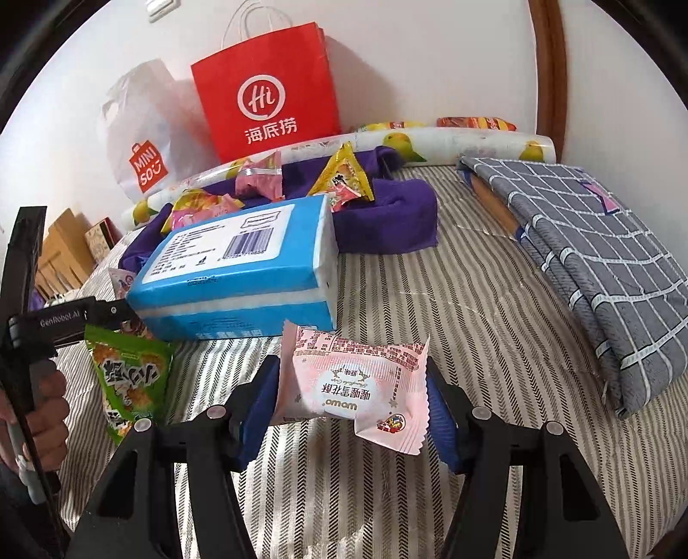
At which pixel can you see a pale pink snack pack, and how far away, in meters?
[353, 379], 0.099 meters

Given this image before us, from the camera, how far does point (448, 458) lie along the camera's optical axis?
0.064 meters

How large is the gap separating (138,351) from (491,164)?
391mm

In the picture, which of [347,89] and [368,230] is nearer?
[368,230]

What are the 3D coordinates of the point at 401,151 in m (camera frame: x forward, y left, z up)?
(0.347, -0.076, 0.209)

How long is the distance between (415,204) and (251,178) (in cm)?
23.7

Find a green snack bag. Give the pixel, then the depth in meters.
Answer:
(129, 379), 0.115 meters

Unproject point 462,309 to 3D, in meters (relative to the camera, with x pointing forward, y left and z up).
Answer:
(0.167, -0.076, -0.011)

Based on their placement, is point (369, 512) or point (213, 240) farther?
point (213, 240)

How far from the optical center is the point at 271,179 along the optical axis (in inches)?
12.95

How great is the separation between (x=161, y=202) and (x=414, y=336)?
0.502 meters

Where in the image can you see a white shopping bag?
(142,142)

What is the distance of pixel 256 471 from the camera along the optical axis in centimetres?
10.7

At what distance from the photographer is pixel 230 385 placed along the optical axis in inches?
5.73

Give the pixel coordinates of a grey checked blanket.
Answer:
(602, 267)

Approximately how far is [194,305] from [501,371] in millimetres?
191

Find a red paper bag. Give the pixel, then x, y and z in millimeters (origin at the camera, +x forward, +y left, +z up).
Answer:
(269, 93), at (325, 130, 323)

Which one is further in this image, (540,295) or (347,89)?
(347,89)

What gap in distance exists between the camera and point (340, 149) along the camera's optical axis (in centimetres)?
25.9

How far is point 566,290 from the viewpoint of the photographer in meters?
0.141

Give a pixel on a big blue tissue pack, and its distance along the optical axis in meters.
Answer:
(241, 267), 0.136 meters

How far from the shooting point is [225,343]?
0.174 metres

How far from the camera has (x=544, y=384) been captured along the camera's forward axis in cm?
11.4
